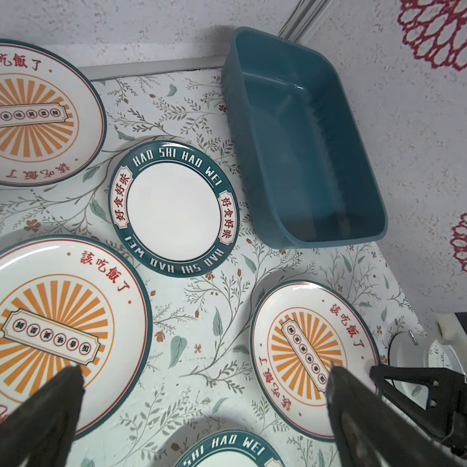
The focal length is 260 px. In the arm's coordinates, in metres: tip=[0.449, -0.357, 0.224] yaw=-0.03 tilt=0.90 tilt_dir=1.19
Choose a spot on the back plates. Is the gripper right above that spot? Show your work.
Back plates: pixel (42, 336)
Where the gripper would land: (120, 352)
Gap right in the image ≈ -0.075 m
Gap up in the image ≈ 0.016 m
Image right, in the arm's axes = (cos(yaw), sin(yaw)) = (cos(-0.03), sin(-0.03)) = (1.000, -0.030)
Image up, in the arm's axes = (-sin(yaw), cos(yaw)) = (0.030, 1.000)
Move = gap right × image right + gap up × image up = -0.075 × (1.000, -0.030) + 0.016 × (0.030, 1.000) = (-0.075, 0.018) m
Goal = tip + move = (0.449, -0.357) + (-0.075, 0.018) = (0.374, -0.339) m
Length of the move = √((-0.075)² + 0.018²) = 0.077 m
Lined up (within 0.02 m)? 0.077 ≥ 0.02, so no
